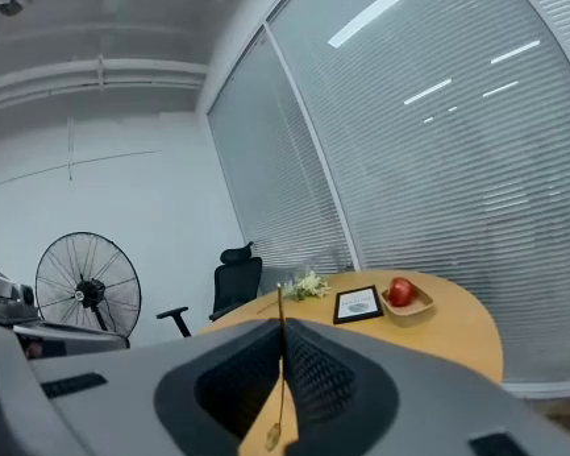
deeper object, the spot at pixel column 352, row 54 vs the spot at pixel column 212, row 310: spot at pixel column 212, row 310
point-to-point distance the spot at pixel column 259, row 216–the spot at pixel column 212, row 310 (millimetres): 913
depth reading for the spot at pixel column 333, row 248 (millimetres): 1063
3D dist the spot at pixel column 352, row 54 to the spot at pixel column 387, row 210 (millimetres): 698
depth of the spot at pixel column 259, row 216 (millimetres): 1492
